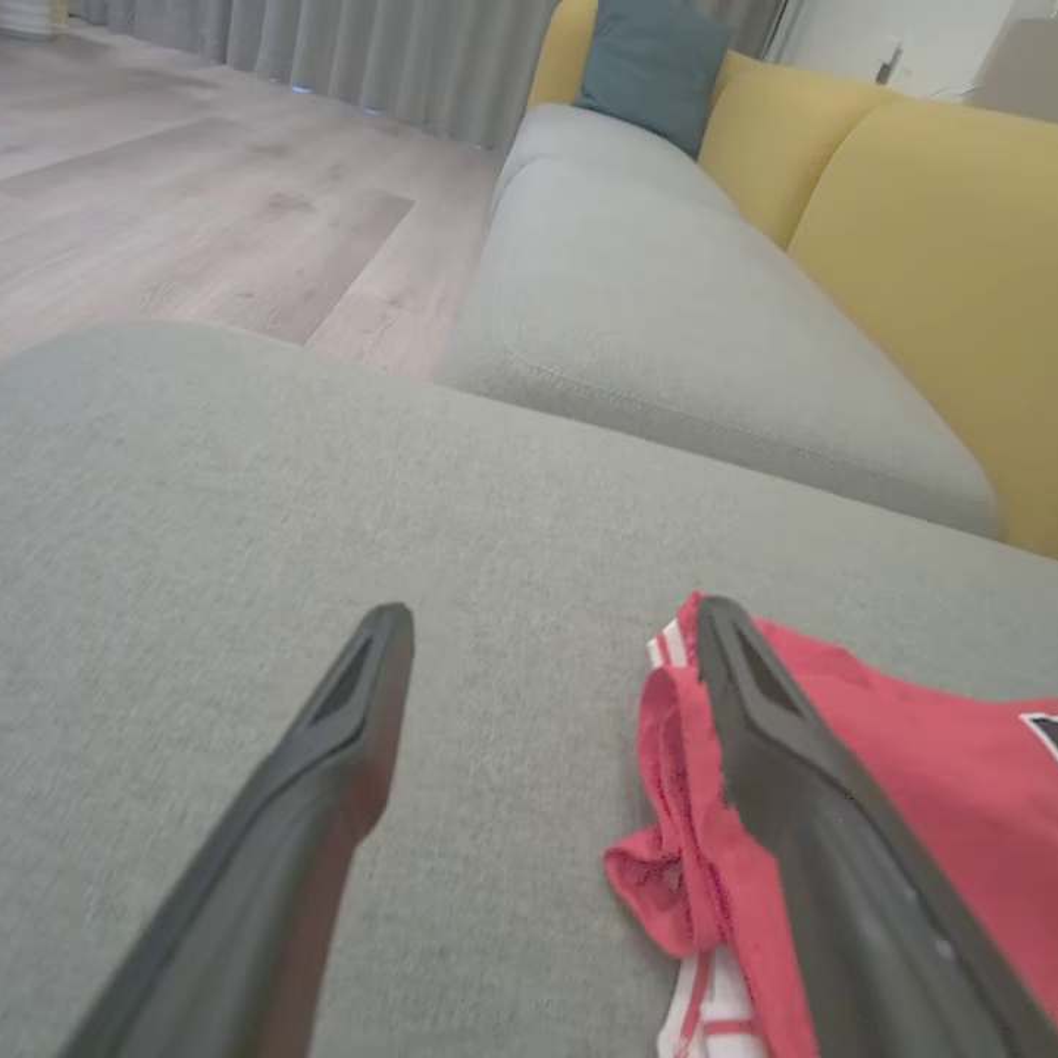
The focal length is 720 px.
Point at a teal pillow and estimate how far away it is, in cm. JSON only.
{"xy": [659, 46], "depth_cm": 229.5}
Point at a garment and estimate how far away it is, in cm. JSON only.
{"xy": [1017, 783], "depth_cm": 22.5}
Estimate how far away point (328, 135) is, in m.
2.584
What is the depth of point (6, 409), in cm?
31.4
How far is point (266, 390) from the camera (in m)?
0.381
